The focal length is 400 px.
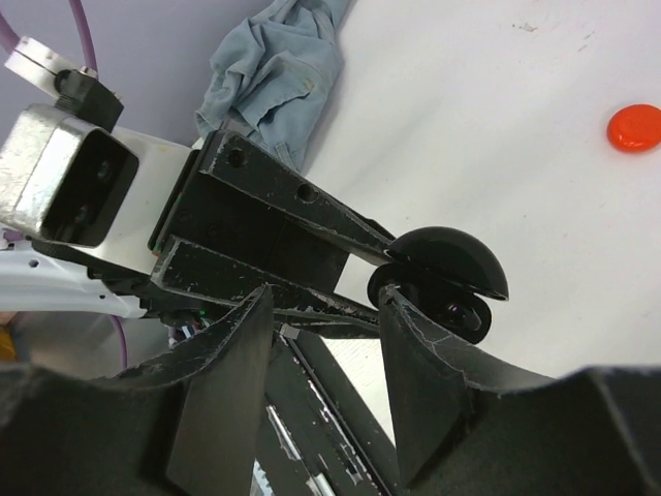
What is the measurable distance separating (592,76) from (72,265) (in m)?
0.529

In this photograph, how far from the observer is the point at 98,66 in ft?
1.772

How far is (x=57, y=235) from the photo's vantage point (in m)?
0.135

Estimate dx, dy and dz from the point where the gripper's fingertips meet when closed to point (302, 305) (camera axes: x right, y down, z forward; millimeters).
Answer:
(-10, 7, 19)

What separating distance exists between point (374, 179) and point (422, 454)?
1.487ft

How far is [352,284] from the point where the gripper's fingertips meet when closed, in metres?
0.347

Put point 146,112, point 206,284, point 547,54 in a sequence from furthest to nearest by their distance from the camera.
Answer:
point 146,112, point 547,54, point 206,284

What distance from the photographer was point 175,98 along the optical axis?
637 millimetres

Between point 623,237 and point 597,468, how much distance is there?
444mm

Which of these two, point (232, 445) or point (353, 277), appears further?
point (353, 277)

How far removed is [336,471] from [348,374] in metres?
0.107

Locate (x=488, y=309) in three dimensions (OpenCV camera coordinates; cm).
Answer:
(5.9, 2.2, 15.0)

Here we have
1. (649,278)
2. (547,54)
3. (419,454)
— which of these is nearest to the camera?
(419,454)

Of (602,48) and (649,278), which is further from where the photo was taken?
(602,48)

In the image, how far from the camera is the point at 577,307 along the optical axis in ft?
1.289

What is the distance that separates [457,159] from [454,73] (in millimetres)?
115

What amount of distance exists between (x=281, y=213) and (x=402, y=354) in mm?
104

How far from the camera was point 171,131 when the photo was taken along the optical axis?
26.78 inches

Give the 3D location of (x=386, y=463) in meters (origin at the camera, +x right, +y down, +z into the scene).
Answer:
(0.062, 0.235, 0.440)

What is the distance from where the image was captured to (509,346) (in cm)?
41.0

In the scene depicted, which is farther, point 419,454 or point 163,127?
point 163,127

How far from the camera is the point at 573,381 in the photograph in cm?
3.7

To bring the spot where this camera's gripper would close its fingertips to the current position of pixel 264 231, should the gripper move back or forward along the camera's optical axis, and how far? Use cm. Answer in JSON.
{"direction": "forward", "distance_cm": 4.0}

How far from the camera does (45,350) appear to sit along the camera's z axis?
692 mm

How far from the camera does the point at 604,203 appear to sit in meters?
0.403

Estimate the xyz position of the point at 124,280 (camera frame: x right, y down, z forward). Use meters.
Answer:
(-0.149, 0.023, 0.290)

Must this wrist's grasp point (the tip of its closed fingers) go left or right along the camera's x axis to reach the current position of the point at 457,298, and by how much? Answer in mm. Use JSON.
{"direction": "right", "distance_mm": 49}
